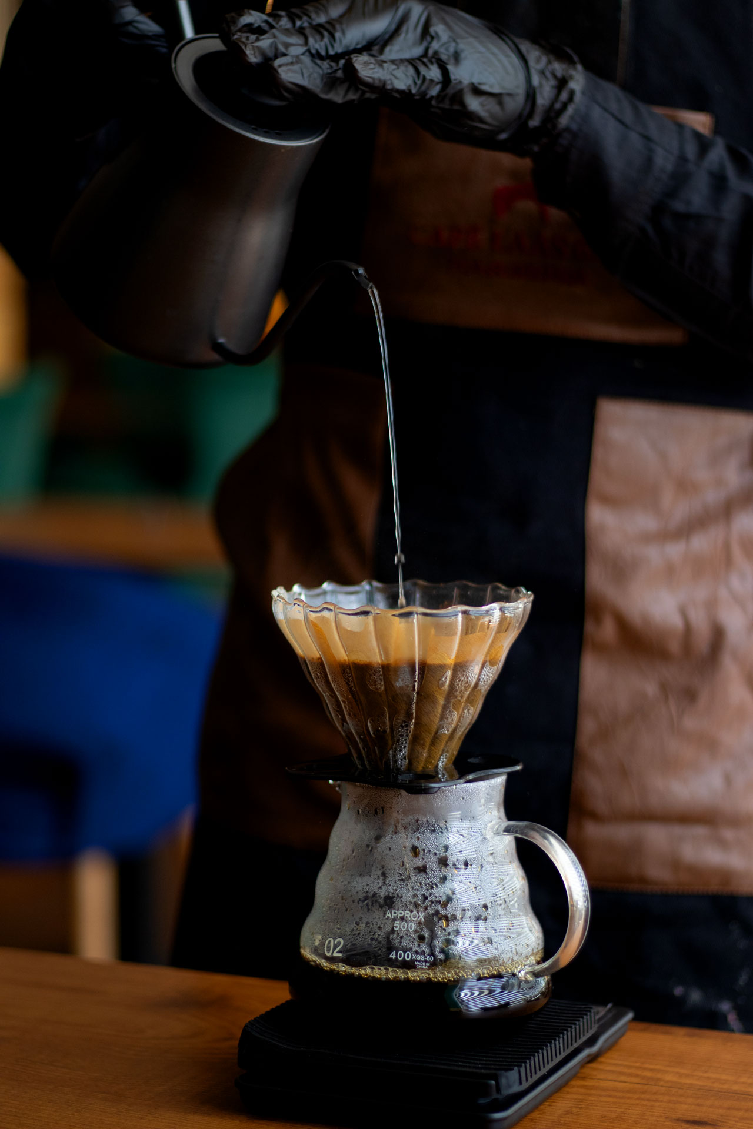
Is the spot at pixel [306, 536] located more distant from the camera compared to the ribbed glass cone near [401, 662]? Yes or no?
Yes.
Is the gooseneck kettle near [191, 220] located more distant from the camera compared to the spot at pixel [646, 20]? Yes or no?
No.
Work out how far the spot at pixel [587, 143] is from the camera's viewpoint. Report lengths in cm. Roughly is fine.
Its depth is about 90 cm.
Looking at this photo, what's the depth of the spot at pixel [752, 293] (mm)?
Estimated at 923 mm.
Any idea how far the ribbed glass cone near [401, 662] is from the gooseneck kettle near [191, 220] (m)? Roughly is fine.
Looks like 0.24 m.
